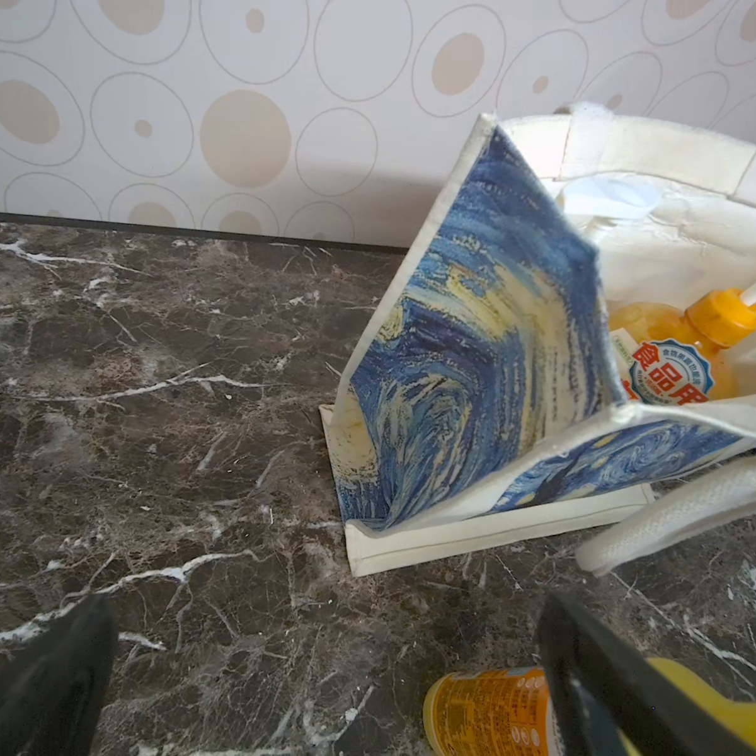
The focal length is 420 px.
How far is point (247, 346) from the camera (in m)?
0.46
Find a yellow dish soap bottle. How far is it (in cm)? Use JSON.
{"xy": [668, 342], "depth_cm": 29.7}
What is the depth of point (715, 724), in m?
0.06
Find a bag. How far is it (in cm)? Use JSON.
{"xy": [492, 442], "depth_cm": 20.3}
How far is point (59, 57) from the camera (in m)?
0.40
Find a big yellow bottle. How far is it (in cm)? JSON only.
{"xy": [488, 715], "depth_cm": 23.7}
